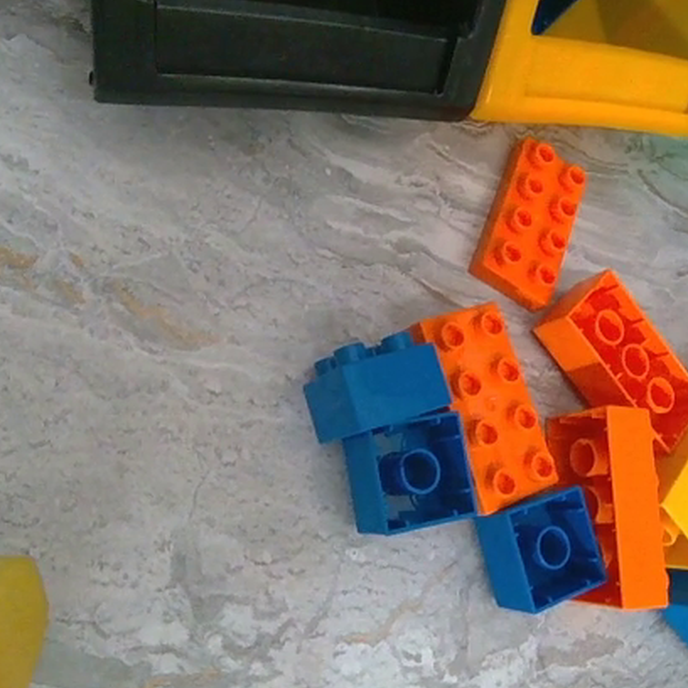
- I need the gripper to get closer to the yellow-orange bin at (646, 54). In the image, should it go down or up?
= up
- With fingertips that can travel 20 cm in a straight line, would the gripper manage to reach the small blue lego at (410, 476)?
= Yes
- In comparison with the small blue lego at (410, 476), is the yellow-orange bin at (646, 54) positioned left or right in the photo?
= right
